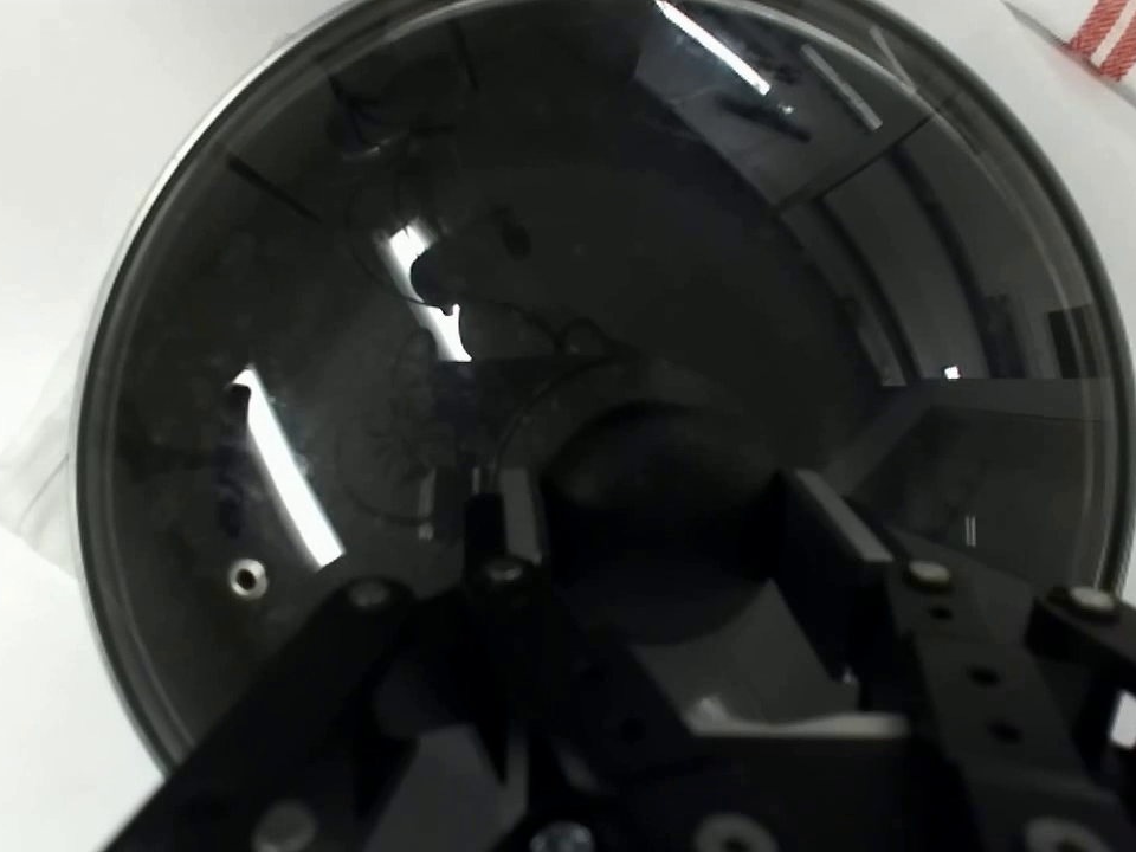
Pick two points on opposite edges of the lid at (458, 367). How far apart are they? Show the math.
Real size ≈ 23.6 cm
Endpoints: (81, 396), (1116, 318)
Size in pixels = √((1116 − 81)² + (396 − 318)²) = 1038 px
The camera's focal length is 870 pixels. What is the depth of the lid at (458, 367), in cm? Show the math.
Distance = focal length × real size ÷ size in pixels = 870 × 23.6 ÷ 1038 = 19.8 cm
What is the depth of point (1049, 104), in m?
0.33
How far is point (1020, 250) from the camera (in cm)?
20.7
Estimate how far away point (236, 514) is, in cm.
20.4
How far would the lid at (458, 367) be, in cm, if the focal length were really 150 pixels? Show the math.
Distance = focal length × real size ÷ size in pixels = 150 × 23.6 ÷ 1038 = 3.4 cm
